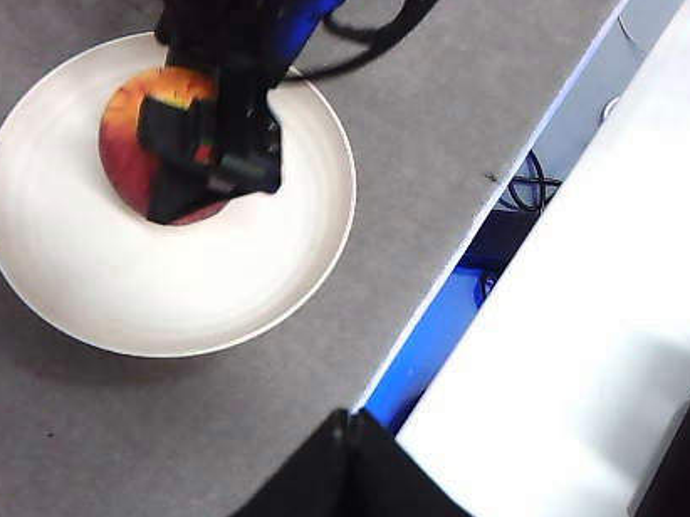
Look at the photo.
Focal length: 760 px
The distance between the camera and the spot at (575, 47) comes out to 50.8 centimeters.
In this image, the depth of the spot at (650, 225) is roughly 46.8 centimeters.
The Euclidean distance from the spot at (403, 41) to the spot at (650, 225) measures 19.5 centimeters.
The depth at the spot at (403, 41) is 50.0 centimeters.
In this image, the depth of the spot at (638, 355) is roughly 43.3 centimeters.
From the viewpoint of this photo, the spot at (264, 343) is 41.3 centimeters away.
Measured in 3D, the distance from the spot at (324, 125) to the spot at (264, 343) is 13.5 centimeters.
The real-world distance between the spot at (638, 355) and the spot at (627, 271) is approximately 5.2 centimeters.
